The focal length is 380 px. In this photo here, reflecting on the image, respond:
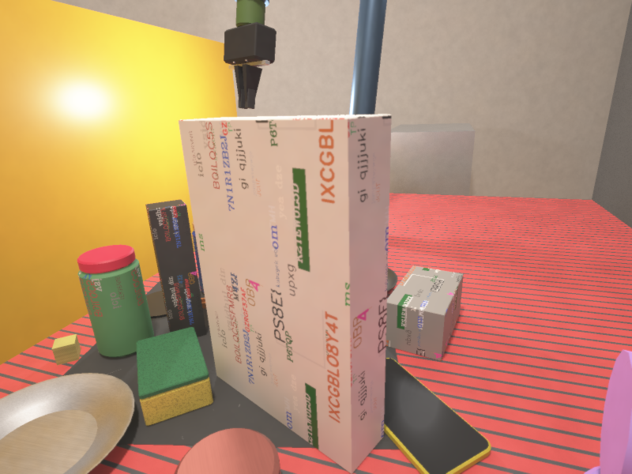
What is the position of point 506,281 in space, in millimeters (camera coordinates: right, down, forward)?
(337, 79, 669)

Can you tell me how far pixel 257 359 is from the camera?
0.385 metres

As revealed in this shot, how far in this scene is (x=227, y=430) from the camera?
339 millimetres

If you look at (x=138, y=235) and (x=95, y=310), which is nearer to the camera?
(x=95, y=310)

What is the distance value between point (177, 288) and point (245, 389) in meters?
0.170

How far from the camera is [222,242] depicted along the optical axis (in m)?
0.370

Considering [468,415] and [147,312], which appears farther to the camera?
[147,312]

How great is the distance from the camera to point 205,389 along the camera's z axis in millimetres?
407

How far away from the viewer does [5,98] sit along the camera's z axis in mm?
705

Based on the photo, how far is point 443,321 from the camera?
1.483ft

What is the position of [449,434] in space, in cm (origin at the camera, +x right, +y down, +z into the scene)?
(12.5, 18.6, 35.7)

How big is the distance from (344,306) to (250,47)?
0.479m

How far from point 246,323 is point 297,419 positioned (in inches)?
4.13

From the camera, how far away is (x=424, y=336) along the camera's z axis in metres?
0.471

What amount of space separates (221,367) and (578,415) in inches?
15.07

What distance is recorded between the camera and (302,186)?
27.6cm
